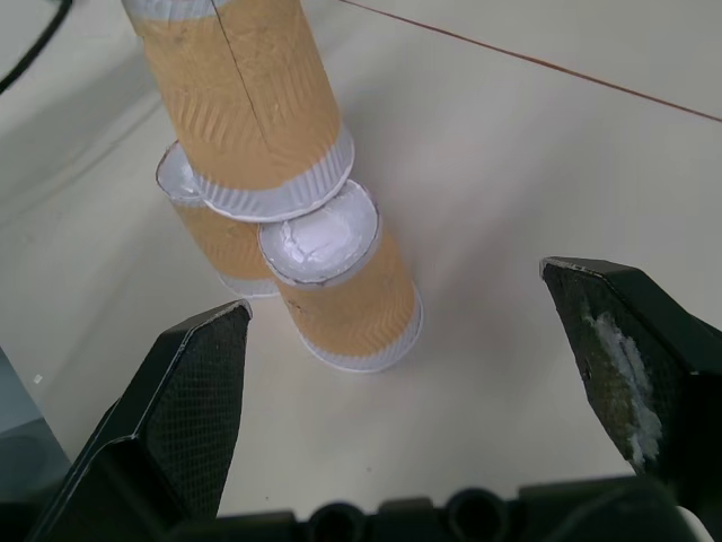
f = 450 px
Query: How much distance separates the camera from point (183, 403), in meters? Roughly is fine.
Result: 0.07
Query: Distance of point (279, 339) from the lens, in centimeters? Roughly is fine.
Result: 24
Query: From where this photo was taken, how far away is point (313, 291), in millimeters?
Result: 172
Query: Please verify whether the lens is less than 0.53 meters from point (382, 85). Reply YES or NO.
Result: YES.
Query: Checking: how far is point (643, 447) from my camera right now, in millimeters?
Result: 68
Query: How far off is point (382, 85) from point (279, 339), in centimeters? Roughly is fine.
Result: 21
